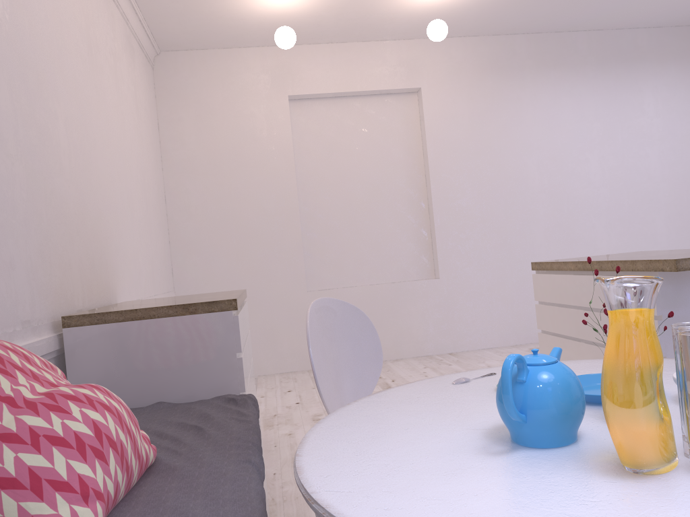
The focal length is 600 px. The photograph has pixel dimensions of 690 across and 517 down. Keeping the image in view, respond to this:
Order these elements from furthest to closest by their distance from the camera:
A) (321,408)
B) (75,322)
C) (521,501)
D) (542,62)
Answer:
(542,62) → (321,408) → (75,322) → (521,501)

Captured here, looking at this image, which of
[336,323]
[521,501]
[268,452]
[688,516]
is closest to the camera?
[688,516]

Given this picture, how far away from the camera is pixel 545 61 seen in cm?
569

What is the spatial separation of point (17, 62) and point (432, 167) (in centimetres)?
392

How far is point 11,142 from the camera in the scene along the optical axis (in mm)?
2049

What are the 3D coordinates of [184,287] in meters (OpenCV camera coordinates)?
(-1.40, 0.26, 5.23)

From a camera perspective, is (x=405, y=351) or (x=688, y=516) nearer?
(x=688, y=516)

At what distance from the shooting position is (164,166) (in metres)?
5.23

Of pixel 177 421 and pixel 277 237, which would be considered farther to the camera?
pixel 277 237

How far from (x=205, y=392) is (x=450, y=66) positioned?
4.27 meters

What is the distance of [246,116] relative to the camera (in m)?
5.32

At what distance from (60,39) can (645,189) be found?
5.24 metres

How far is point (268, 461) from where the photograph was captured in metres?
2.94

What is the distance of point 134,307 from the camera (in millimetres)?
2372

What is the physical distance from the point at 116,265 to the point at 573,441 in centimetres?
289

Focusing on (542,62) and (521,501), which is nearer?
(521,501)

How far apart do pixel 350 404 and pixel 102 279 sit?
6.90 feet

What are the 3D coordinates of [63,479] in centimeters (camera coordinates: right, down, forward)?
(-49, 38, 104)

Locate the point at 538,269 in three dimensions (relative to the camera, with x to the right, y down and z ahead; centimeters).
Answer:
(103, 6, 319)

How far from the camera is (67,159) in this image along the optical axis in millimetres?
2633

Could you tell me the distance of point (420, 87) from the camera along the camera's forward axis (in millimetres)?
5531

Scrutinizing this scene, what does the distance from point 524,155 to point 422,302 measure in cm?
171

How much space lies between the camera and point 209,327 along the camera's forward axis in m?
2.32
